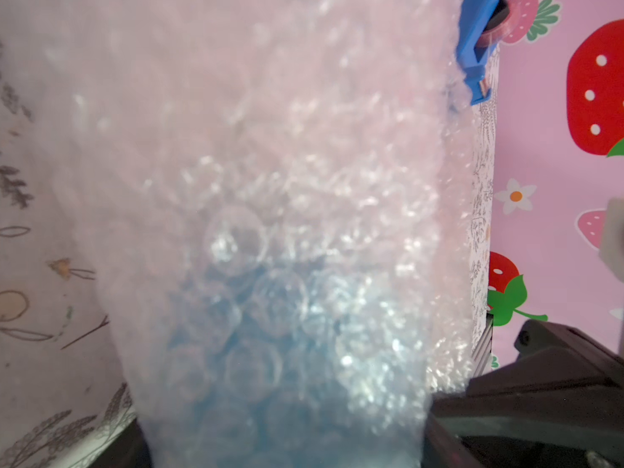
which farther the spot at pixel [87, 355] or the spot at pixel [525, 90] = the spot at pixel [525, 90]
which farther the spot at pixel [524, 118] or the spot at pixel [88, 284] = the spot at pixel [524, 118]
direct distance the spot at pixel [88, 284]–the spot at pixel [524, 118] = 656 mm
